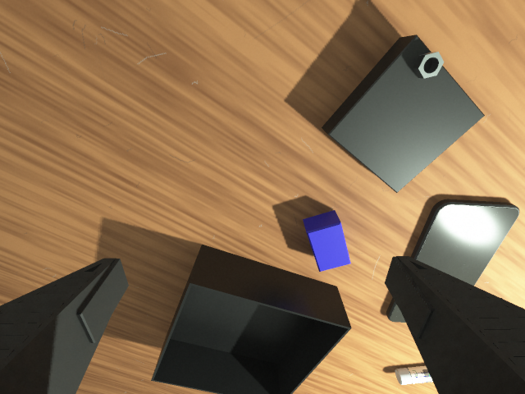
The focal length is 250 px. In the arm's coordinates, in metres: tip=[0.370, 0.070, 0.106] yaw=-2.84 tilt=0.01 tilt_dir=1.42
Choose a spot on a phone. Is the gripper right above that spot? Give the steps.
Phone: pixel (461, 240)
Going straight down, the gripper lands at: (258, 164)
Error right in the picture ~ 0.190 m
Error up in the picture ~ -0.072 m
Picture right, in the arm's axes = (cos(yaw), sin(yaw)) = (cos(-2.84), sin(-2.84)) = (-0.955, -0.297)
Picture up, in the arm's axes = (-sin(yaw), cos(yaw)) = (0.297, -0.955)
Move = error right * picture right + error up * picture up = 0.190 * (-0.955, -0.297) + (-0.072) * (0.297, -0.955) = (-0.203, 0.012) m
Goal = tip + move = (0.370, 0.070) + (-0.203, 0.012) = (0.167, 0.082) m
Length of the move = sqrt((-0.203)**2 + 0.012**2) = 0.203 m
Lined up (within 0.02 m)? 0.203 >= 0.02, so no
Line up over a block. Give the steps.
Block: pixel (327, 240)
Going straight down, the gripper lands at: (258, 164)
Error right in the picture ~ 0.059 m
Error up in the picture ~ -0.061 m
Picture right, in the arm's axes = (cos(yaw), sin(yaw)) = (cos(-2.84), sin(-2.84)) = (-0.955, -0.297)
Picture up, in the arm's axes = (-sin(yaw), cos(yaw)) = (0.297, -0.955)
Move = error right * picture right + error up * picture up = 0.059 * (-0.955, -0.297) + (-0.061) * (0.297, -0.955) = (-0.074, 0.041) m
Goal = tip + move = (0.370, 0.070) + (-0.074, 0.041) = (0.296, 0.111) m
Length of the move = sqrt((-0.074)**2 + 0.041**2) = 0.085 m
Lined up already (within 0.02 m)? 0.085 >= 0.02, so no
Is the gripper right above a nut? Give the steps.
Nut: pixel (433, 68)
Going straight down, the gripper lands at: (258, 164)
Error right in the picture ~ 0.107 m
Error up in the picture ~ 0.071 m
Picture right, in the arm's axes = (cos(yaw), sin(yaw)) = (cos(-2.84), sin(-2.84)) = (-0.955, -0.297)
Picture up, in the arm's axes = (-sin(yaw), cos(yaw)) = (0.297, -0.955)
Move = error right * picture right + error up * picture up = 0.107 * (-0.955, -0.297) + 0.071 * (0.297, -0.955) = (-0.081, -0.100) m
Goal = tip + move = (0.370, 0.070) + (-0.081, -0.100) = (0.289, -0.030) m
Length of the move = sqrt((-0.081)**2 + (-0.100)**2) = 0.129 m
Lined up (within 0.02 m)? 0.129 >= 0.02, so no
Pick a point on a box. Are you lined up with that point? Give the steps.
Box: pixel (402, 116)
Going straight down, the gripper lands at: (258, 164)
Error right in the picture ~ 0.097 m
Error up in the picture ~ 0.043 m
Picture right, in the arm's axes = (cos(yaw), sin(yaw)) = (cos(-2.84), sin(-2.84)) = (-0.955, -0.297)
Picture up, in the arm's axes = (-sin(yaw), cos(yaw)) = (0.297, -0.955)
Move = error right * picture right + error up * picture up = 0.097 * (-0.955, -0.297) + 0.043 * (0.297, -0.955) = (-0.080, -0.070) m
Goal = tip + move = (0.370, 0.070) + (-0.080, -0.070) = (0.290, 0.000) m
Length of the move = sqrt((-0.080)**2 + (-0.070)**2) = 0.106 m
Lined up (within 0.02 m)? 0.106 >= 0.02, so no
